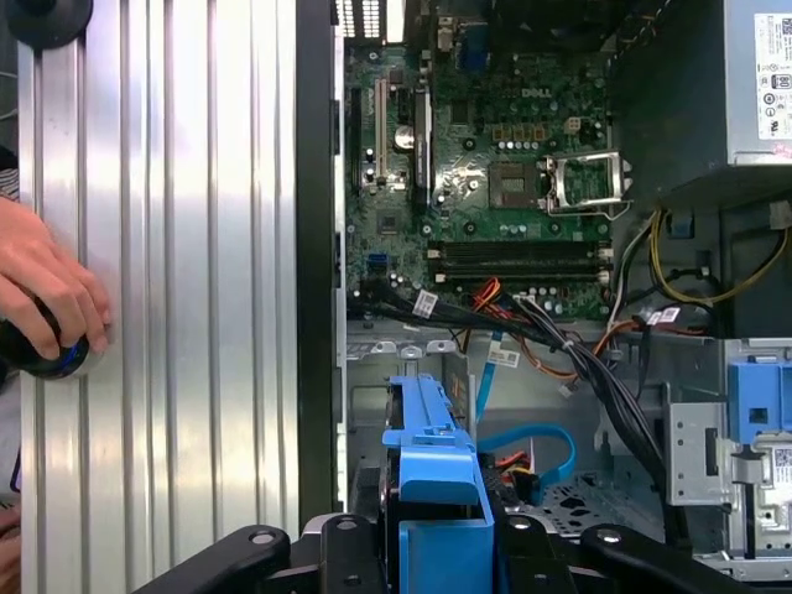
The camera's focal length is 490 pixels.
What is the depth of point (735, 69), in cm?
29.8
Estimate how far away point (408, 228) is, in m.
0.43
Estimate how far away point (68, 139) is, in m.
0.45
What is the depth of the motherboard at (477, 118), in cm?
41.1
